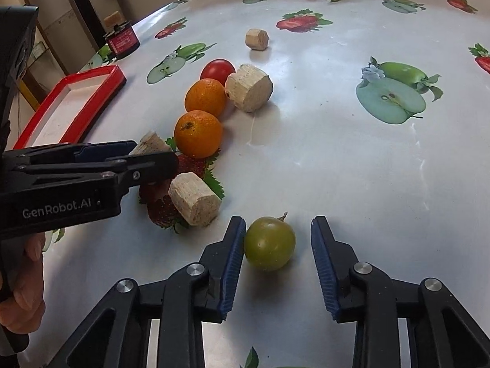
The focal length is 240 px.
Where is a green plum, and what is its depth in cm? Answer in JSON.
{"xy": [270, 243], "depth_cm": 10.8}
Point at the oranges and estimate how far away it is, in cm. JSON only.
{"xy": [198, 133], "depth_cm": 15.3}
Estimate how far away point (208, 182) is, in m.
0.160
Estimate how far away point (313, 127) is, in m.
0.172
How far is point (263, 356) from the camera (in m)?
0.092
